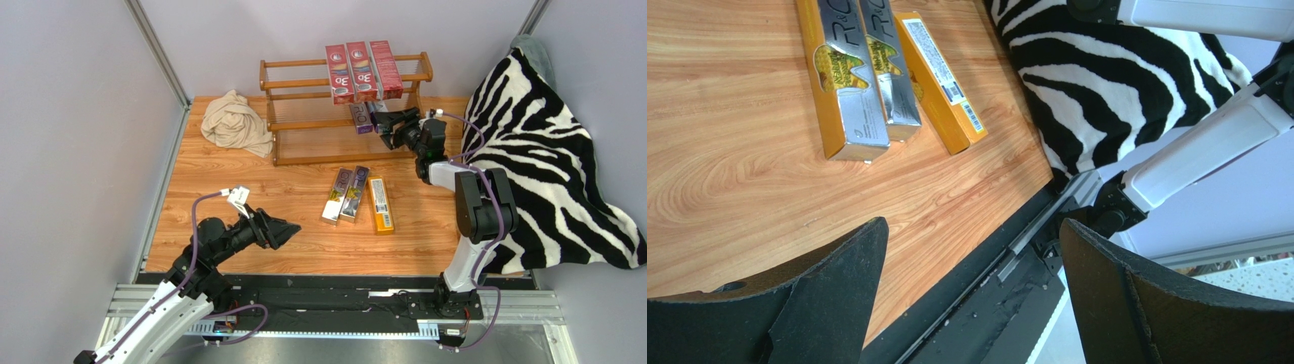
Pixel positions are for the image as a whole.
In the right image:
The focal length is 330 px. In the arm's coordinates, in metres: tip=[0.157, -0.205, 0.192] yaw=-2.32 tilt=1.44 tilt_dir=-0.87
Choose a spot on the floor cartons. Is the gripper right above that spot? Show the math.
Floor cartons: at (876, 67)
Where the gripper would land: (812, 287)
Offset right in the picture ≈ -0.008 m (as if seen from straight overhead; perspective puts the point's pixel right of the landing spot)
Offset up in the picture ≈ 0.218 m
Picture right, in the arm's axes = (cos(yaw), sin(yaw)) = (cos(-2.32), sin(-2.32)) = (-0.681, -0.732)
Picture up, in the arm's axes = (-sin(yaw), cos(yaw)) = (0.732, -0.681)
Move = offset right * picture right + offset up * picture up = -0.008 * (-0.681, -0.732) + 0.218 * (0.732, -0.681) = (0.165, -0.143) m
Goal = tip + move = (0.157, -0.205) + (0.165, -0.143) = (0.322, -0.348) m
Distance to move = sqrt(0.165^2 + (-0.143)^2) = 0.218 m
Lined up (within 0.02 m)? 0.218 >= 0.02, so no
